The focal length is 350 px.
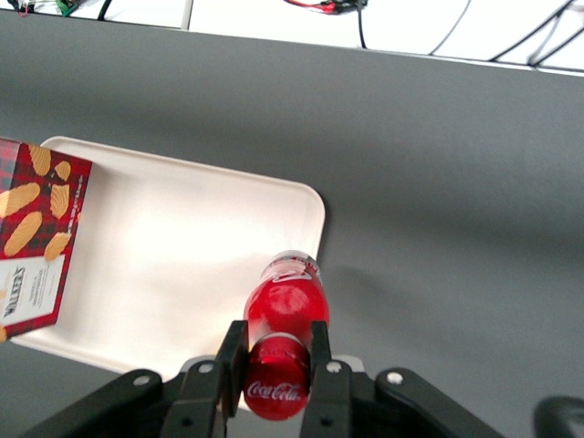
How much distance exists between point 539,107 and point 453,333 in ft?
0.89

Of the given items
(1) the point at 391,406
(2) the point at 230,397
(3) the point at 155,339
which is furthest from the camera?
(3) the point at 155,339

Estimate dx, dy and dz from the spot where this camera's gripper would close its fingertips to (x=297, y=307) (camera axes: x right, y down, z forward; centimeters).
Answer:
(1.1, -1.2, 1.3)

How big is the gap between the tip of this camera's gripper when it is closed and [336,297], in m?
0.26

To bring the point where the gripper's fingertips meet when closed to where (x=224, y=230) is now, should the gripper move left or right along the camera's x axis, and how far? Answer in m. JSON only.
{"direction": "left", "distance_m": 0.078}

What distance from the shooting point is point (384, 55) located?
16.25 inches

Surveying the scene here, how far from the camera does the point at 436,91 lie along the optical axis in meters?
0.40

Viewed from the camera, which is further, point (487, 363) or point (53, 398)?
point (53, 398)

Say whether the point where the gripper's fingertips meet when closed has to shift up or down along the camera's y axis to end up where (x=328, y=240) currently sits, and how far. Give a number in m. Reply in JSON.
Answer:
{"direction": "up", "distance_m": 0.029}

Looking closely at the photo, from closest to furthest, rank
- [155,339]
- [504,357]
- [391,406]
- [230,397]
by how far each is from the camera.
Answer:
1. [391,406]
2. [230,397]
3. [504,357]
4. [155,339]

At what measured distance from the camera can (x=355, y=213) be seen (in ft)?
1.34

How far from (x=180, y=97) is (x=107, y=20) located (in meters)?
0.15

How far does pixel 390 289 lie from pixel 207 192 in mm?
245

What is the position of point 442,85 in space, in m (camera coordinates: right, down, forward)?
(0.169, -0.155, 0.404)

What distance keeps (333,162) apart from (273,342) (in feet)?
1.01

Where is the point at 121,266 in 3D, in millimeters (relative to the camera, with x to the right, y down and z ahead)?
(-220, 60, 440)

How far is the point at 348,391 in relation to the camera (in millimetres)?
95

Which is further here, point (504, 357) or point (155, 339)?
point (155, 339)

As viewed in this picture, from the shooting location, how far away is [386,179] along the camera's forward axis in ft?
1.33

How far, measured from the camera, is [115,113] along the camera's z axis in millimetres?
450

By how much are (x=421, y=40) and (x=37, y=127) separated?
0.50m

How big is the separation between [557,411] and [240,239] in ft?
1.25

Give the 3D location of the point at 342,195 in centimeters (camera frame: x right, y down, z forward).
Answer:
(5.4, -2.8, 41.2)

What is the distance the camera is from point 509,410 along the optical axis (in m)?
0.38

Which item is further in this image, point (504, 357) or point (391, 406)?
point (504, 357)

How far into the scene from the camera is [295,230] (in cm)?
41.5

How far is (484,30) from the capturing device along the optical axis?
15.75 inches
